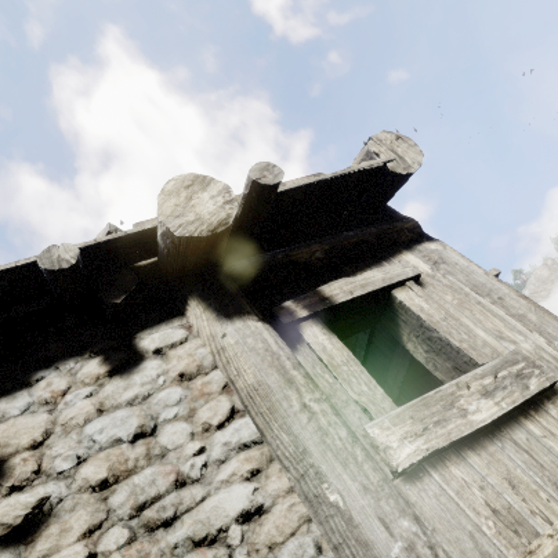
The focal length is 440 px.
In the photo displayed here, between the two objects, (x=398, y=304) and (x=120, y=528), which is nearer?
(x=120, y=528)

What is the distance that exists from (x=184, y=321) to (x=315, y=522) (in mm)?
1676

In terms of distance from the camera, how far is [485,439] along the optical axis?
270cm

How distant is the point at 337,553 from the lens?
201cm

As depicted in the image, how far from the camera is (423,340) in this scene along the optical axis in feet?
11.7

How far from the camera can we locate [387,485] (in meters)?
2.22

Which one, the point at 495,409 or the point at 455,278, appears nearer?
the point at 495,409

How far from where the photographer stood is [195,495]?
2.24 metres

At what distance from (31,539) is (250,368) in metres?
1.42

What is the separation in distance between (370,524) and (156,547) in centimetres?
101

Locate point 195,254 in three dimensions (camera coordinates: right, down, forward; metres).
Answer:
(-0.60, -0.17, 3.12)

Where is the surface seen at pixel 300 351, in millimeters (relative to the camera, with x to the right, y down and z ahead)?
(152, 540, 3243)

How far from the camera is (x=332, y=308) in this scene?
3.52 metres

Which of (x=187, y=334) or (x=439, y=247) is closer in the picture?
(x=187, y=334)

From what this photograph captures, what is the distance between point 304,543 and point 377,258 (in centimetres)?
267

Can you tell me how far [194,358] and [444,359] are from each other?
1.89 m

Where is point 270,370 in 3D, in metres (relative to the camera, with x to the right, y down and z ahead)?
(-0.06, 0.57, 2.71)

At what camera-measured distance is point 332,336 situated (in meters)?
3.30

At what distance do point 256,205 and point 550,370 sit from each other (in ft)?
7.61

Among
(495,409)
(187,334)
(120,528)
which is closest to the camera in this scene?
(120,528)

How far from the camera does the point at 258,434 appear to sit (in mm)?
2525

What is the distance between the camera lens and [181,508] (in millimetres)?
2185

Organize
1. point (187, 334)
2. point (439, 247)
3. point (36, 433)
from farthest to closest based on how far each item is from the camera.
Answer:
1. point (439, 247)
2. point (187, 334)
3. point (36, 433)
